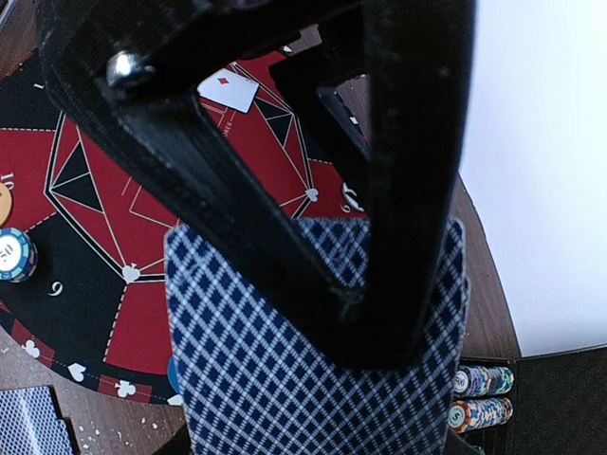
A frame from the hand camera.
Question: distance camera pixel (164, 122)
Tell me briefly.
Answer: Maybe 4.4 centimeters.

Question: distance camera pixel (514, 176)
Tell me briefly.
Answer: Maybe 45.5 centimeters.

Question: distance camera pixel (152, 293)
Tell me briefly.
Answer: Maybe 23.7 centimeters.

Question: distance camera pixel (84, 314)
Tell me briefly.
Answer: Maybe 20.4 centimeters.

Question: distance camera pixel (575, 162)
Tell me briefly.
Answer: Maybe 36.4 centimeters.

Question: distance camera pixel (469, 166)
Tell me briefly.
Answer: Maybe 52.5 centimeters.

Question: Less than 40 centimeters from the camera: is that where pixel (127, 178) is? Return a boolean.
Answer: True

